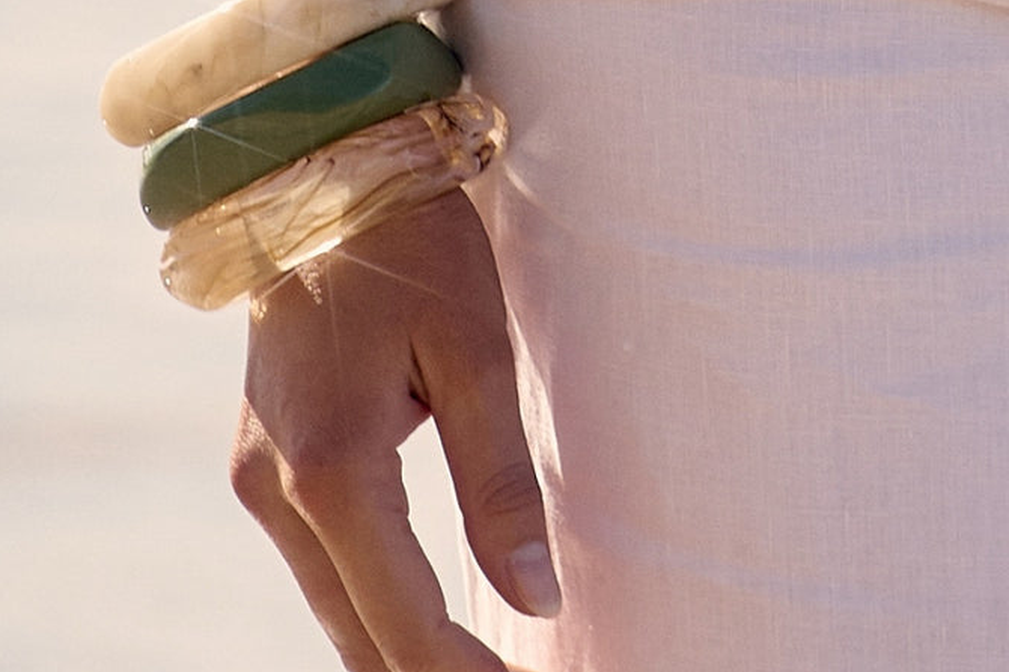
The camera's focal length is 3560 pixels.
### What's the depth to the clear amber bangle at pixel x=329, y=199?
A: 7.5 inches
B: 15.3 inches
C: 31.3 inches
D: 3.7 inches
C

### How far is the clear amber bangle at pixel x=329, y=199 from the resin bangle at pixel x=276, y=30?
A: 0.4 inches
B: 0.8 inches
C: 1.6 inches
D: 2.9 inches
C

